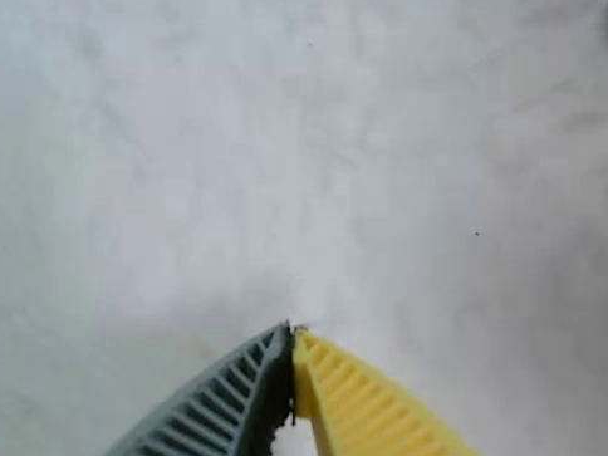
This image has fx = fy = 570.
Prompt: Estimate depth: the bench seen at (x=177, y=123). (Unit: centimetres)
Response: Approximately 16.5 cm.

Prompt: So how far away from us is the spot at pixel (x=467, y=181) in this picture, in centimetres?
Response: 15.2 cm.

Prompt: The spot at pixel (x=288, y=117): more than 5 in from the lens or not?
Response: yes

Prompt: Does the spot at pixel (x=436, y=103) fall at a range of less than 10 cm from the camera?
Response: no

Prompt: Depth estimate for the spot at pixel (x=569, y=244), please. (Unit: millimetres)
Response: Maybe 145 mm.

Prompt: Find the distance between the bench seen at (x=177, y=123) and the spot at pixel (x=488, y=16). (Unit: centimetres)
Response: Around 9.5 cm.

